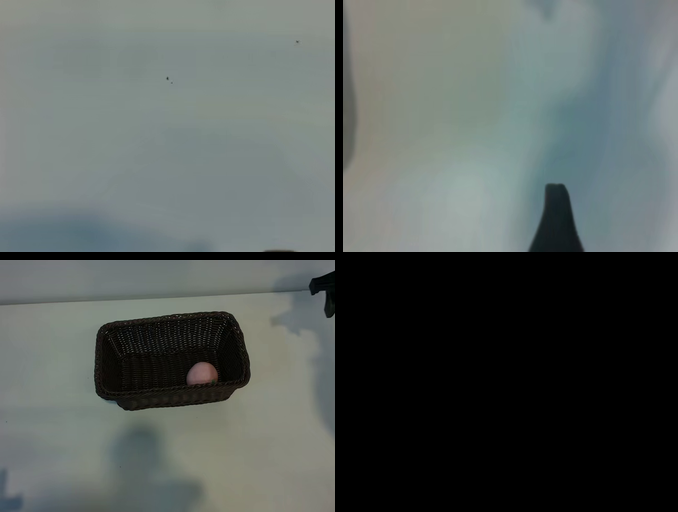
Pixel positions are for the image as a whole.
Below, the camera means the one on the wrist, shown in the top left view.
Point [290, 7] and point [281, 244] differ in depth, and the closer of them is point [281, 244].
Point [168, 189] appears at a camera distance of thirty-one centimetres.
Between point [281, 244] and point [244, 102], the distance is eight centimetres.
Point [179, 181] has a depth from the camera of thirty-one centimetres.
Judging by eye, point [51, 202] is thirty-one centimetres from the camera.
Point [244, 102] lies at roughly thirty-three centimetres from the camera.
Going straight from point [179, 181] to point [290, 7] covers fourteen centimetres.
The depth of point [265, 189] is thirty-one centimetres.
